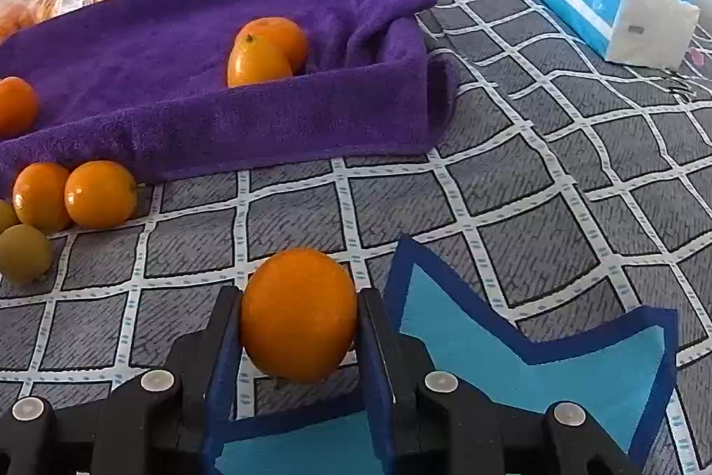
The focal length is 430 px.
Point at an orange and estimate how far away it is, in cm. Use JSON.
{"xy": [300, 299], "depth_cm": 10.2}
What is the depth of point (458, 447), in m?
0.059
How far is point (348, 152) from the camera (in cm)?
18.6
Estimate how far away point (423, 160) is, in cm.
18.2
